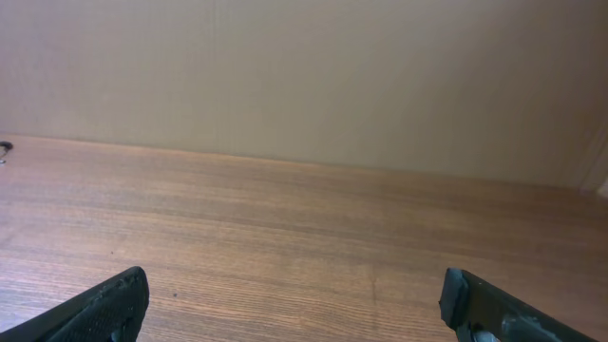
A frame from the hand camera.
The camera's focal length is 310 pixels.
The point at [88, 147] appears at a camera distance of 63.2 cm.
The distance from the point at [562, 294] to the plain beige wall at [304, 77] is 48.4 cm.
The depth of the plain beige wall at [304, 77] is 57.0 cm.
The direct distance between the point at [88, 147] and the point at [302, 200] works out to 47.1 cm.
